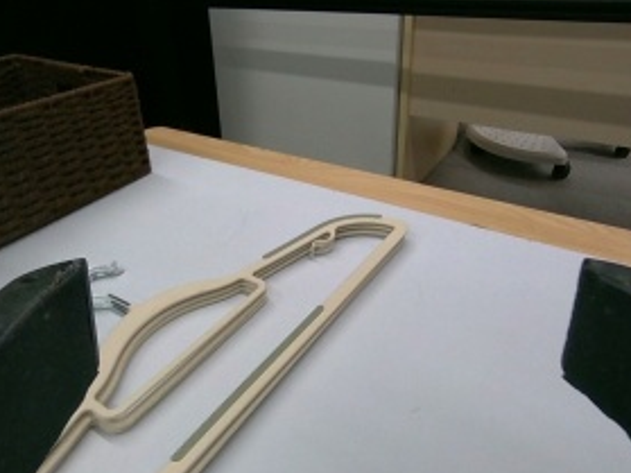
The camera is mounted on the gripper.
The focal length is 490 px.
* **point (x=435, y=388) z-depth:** 12 inches
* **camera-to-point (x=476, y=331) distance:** 14 inches
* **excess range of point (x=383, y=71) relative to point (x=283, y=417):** 48 inches
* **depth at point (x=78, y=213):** 20 inches
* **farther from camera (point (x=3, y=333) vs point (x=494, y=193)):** point (x=494, y=193)
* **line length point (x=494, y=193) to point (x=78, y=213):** 60 inches
